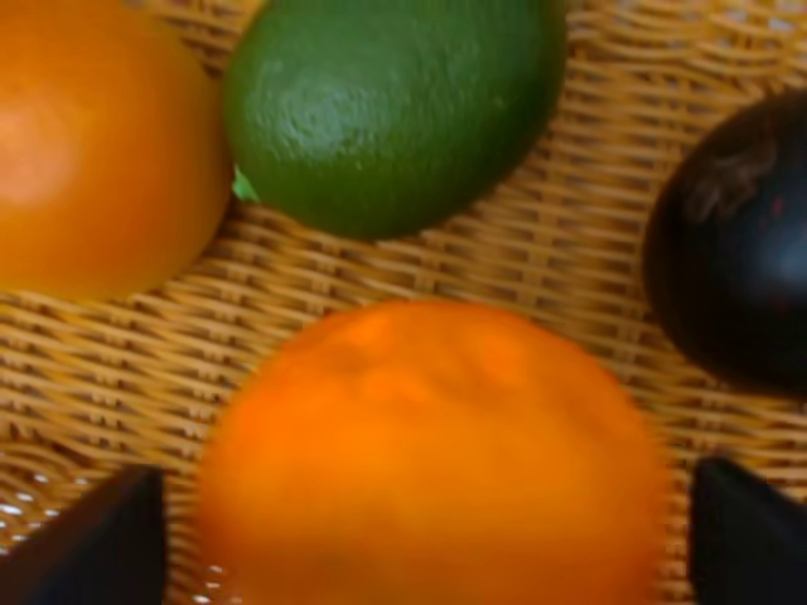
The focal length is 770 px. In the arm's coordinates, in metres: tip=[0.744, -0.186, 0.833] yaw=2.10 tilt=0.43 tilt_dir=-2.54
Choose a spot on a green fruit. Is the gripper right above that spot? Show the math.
Green fruit: pixel (397, 109)
Going straight down, the gripper lands at: (415, 422)
Gap right in the picture ≈ -0.004 m
Gap up in the picture ≈ 0.070 m
Picture right, in the arm's axes = (cos(yaw), sin(yaw)) = (cos(2.10), sin(2.10)) = (-0.505, 0.863)
Picture up, in the arm's axes = (-sin(yaw), cos(yaw)) = (-0.863, -0.505)
Move = gap right * picture right + gap up * picture up = -0.004 * (-0.505, 0.863) + 0.070 * (-0.863, -0.505) = (-0.058, -0.039) m
Goal = tip + move = (0.744, -0.186) + (-0.058, -0.039) = (0.686, -0.225) m
Length of the move = sqrt((-0.058)^2 + (-0.039)^2) = 0.070 m
Lined up (within 0.02 m)? 0.070 >= 0.02, so no
